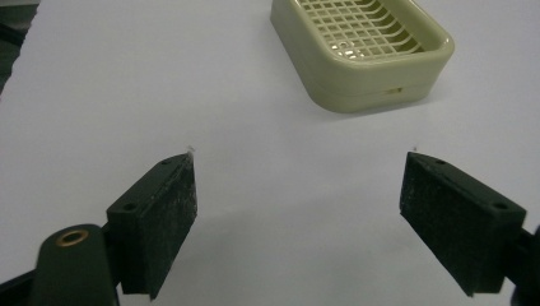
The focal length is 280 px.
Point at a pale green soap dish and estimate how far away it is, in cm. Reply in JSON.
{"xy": [369, 49], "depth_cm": 18.4}
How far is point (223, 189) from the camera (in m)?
0.136
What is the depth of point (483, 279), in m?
0.067
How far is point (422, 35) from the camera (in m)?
0.176
